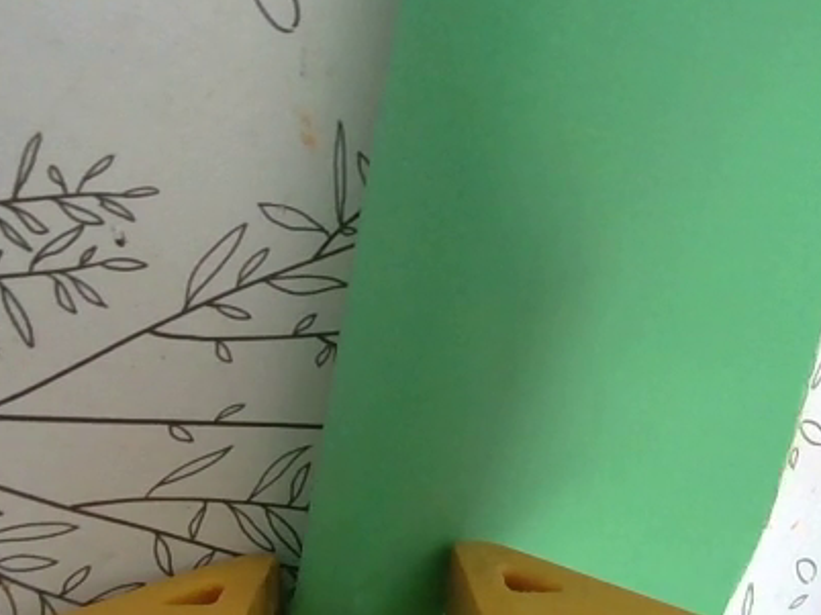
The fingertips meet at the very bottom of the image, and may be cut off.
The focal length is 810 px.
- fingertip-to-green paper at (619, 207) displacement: 0.03 m to the right, 0.04 m up, 0.02 m forward
